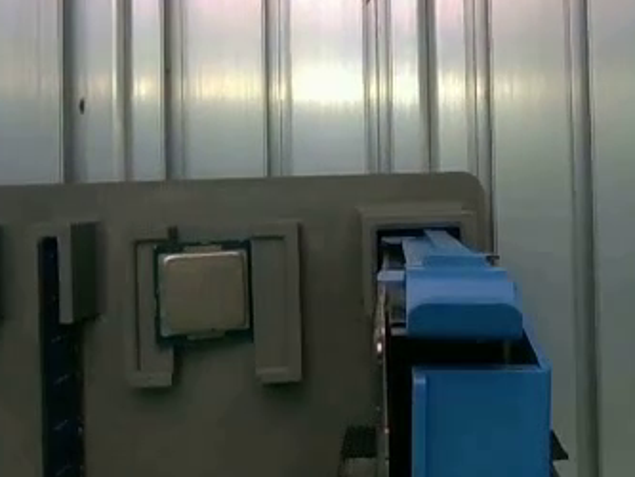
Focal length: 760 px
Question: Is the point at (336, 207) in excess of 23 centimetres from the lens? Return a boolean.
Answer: True

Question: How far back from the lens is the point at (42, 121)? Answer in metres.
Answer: About 0.306 metres from the camera.

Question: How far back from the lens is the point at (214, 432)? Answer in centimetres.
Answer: Somewhere near 29.9 centimetres.

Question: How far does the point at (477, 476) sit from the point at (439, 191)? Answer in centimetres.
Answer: It's about 18.6 centimetres.

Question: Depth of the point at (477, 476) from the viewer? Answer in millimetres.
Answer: 113 millimetres from the camera.

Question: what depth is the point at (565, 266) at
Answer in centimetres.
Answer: About 29.5 centimetres from the camera.

